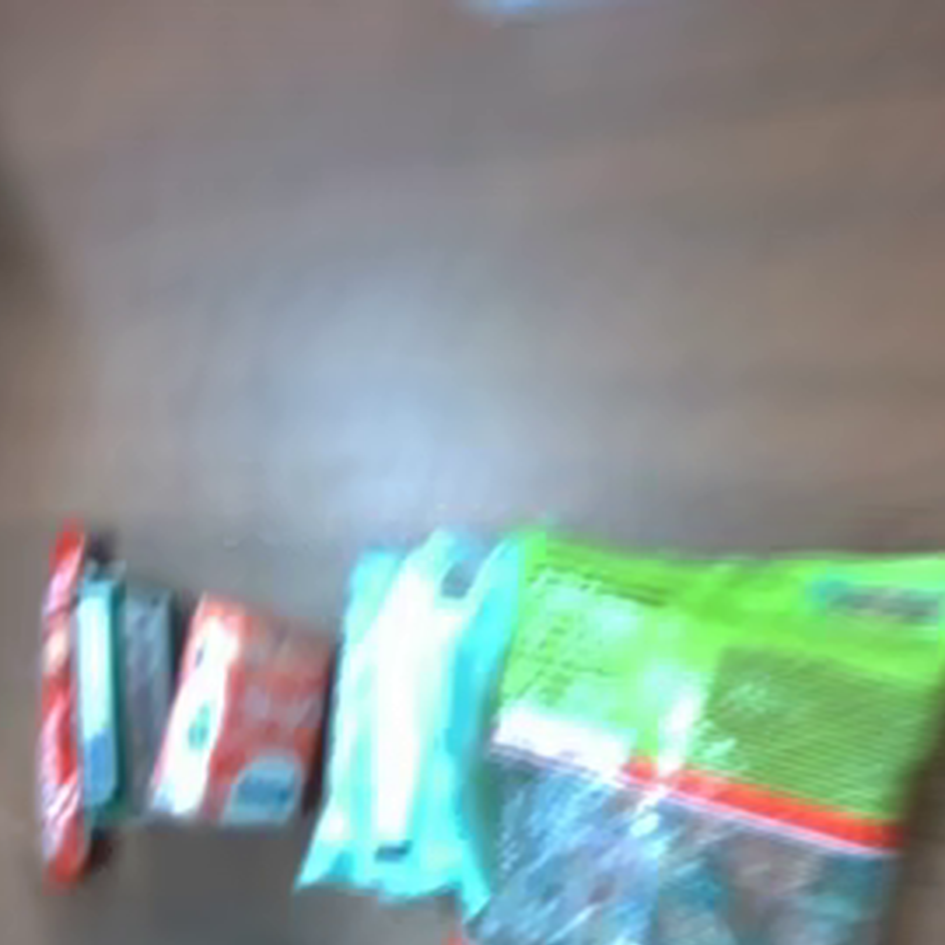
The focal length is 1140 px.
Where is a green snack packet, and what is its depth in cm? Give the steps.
Position in the image: (729, 687)
Endpoints: (484, 762), (895, 865)
Size in pixels = √((895 - 484)² + (865 - 762)²) = 424 px
Real size ≈ 12.6 cm
Depth = focal length · real size / size in pixels = 1140 · 12.6 / 424 = 33.9 cm
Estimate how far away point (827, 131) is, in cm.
37.2
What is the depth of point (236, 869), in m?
0.440
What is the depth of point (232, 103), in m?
0.512
